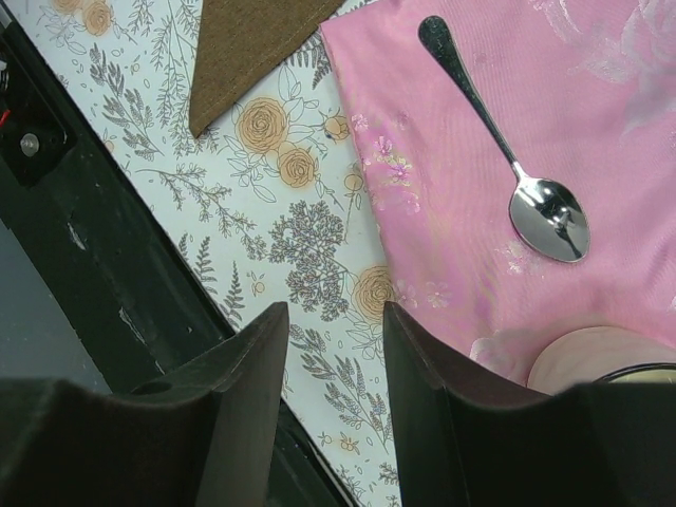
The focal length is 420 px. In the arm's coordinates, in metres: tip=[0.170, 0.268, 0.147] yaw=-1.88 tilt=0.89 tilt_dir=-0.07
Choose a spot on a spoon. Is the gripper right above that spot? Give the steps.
Spoon: pixel (547, 217)
Where the gripper would land: (388, 285)
Offset right in the picture ~ 0.090 m
Offset up in the picture ~ 0.041 m
Picture right, in the arm's axes = (cos(yaw), sin(yaw)) = (cos(-1.88), sin(-1.88)) = (-0.304, -0.953)
Picture up, in the arm's axes = (-sin(yaw), cos(yaw)) = (0.953, -0.304)
Move = offset right * picture right + offset up * picture up = 0.090 * (-0.304, -0.953) + 0.041 * (0.953, -0.304) = (0.012, -0.098) m
New position = tip + move = (0.170, 0.268) + (0.012, -0.098) = (0.182, 0.170) m
Length of the move = sqrt(0.012**2 + (-0.098)**2) = 0.099 m
Lined up (within 0.02 m)? 0.099 >= 0.02, so no
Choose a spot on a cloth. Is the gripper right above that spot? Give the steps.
Cloth: pixel (574, 76)
Where the gripper would land: (388, 285)
Offset right in the picture ~ 0.105 m
Offset up in the picture ~ 0.122 m
Picture right, in the arm's axes = (cos(yaw), sin(yaw)) = (cos(-1.88), sin(-1.88)) = (-0.304, -0.953)
Picture up, in the arm's axes = (-sin(yaw), cos(yaw)) = (0.953, -0.304)
Move = offset right * picture right + offset up * picture up = 0.105 * (-0.304, -0.953) + 0.122 * (0.953, -0.304) = (0.084, -0.137) m
New position = tip + move = (0.170, 0.268) + (0.084, -0.137) = (0.254, 0.131) m
Length of the move = sqrt(0.084**2 + (-0.137)**2) = 0.161 m
Lined up (within 0.02 m)? 0.161 >= 0.02, so no
